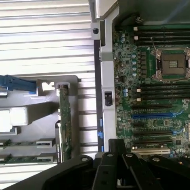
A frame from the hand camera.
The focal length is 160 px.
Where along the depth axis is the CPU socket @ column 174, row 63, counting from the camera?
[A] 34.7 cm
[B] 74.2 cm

[A] 34.7 cm

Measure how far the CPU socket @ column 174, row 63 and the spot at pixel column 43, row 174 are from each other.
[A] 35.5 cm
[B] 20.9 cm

[A] 35.5 cm

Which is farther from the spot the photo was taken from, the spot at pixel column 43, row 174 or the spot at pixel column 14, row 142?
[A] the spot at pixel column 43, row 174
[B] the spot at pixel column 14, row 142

[B] the spot at pixel column 14, row 142

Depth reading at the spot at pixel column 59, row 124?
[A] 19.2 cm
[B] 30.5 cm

[B] 30.5 cm

